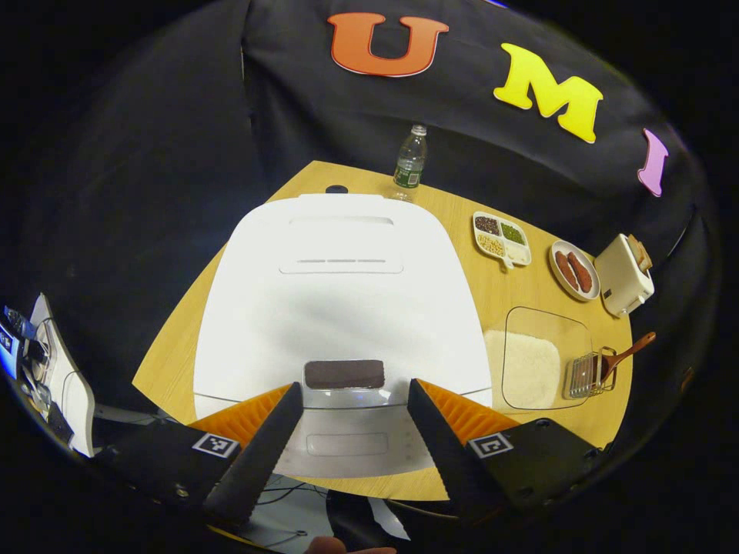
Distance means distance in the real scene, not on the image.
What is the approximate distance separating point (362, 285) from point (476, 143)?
24.01 inches

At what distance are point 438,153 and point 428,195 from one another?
0.16m

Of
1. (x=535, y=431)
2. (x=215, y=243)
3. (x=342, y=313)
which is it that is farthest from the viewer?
(x=215, y=243)

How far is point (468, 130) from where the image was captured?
498mm

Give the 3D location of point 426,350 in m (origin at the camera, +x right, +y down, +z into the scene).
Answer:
(0.038, 0.055, 0.153)

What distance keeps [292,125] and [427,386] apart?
78.4 centimetres

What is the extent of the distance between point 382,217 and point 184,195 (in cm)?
66.0

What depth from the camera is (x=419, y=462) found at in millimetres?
109

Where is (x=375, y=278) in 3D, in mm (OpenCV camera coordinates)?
(4, 1, 186)

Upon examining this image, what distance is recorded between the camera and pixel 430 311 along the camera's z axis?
0.17m

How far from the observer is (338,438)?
11.6 cm

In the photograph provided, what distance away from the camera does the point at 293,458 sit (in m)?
0.10

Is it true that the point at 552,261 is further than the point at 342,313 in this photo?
Yes

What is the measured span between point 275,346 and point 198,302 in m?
0.29

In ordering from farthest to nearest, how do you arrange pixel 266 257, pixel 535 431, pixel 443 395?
pixel 266 257
pixel 443 395
pixel 535 431

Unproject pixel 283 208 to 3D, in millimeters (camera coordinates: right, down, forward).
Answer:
(-85, -78, 227)

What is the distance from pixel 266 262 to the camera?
185 millimetres

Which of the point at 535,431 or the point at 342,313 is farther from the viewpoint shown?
the point at 342,313

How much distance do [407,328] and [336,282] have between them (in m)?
0.07

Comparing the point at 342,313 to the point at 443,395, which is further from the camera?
the point at 342,313

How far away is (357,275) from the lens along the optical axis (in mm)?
186

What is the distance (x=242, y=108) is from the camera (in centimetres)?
49.6

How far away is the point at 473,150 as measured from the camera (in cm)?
53.9
